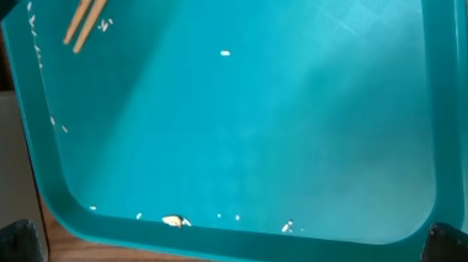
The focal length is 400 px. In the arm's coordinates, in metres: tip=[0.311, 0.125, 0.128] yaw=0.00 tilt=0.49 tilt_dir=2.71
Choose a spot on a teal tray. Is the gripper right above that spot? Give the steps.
Teal tray: pixel (304, 129)
Where the gripper would land: (339, 112)
Gap right in the picture: about -0.018 m
Gap up in the picture: about -0.012 m
Picture right, in the arm's axes = (cos(yaw), sin(yaw)) = (cos(0.00), sin(0.00)) = (1.000, 0.000)
Picture up, in the arm's axes = (-sin(yaw), cos(yaw)) = (0.000, 1.000)
Move = gap right * picture right + gap up * picture up = -0.018 * (1.000, 0.000) + (-0.012) * (0.000, 1.000) = (-0.018, -0.012) m
Target = tip + move = (0.311, 0.125) + (-0.018, -0.012) = (0.293, 0.113) m
Length of the move = sqrt((-0.018)^2 + (-0.012)^2) = 0.022 m
Lined up (within 0.02 m)? 0.022 >= 0.02, so no
